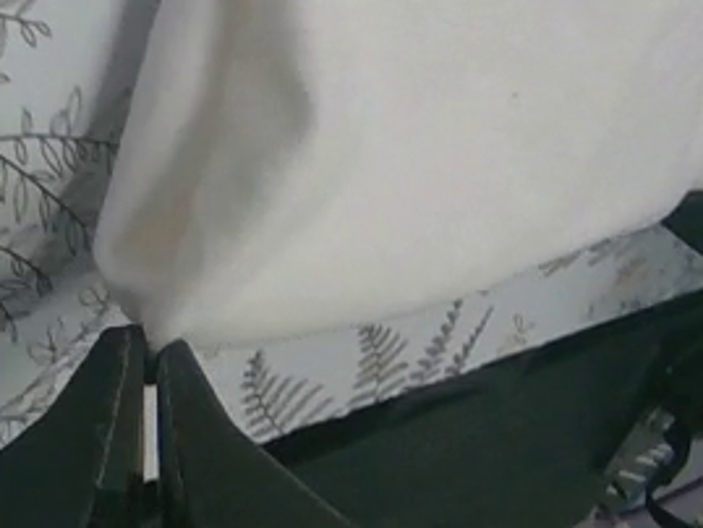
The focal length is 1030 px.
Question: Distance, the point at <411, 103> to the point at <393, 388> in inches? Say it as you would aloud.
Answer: Five inches.

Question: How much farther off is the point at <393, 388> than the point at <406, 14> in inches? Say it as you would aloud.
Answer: Five inches.

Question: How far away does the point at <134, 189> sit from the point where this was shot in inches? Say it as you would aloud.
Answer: Five inches.

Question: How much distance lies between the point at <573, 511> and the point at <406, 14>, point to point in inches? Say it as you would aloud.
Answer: Sixteen inches.

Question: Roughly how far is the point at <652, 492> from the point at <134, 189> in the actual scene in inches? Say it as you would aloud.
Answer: Eighteen inches.

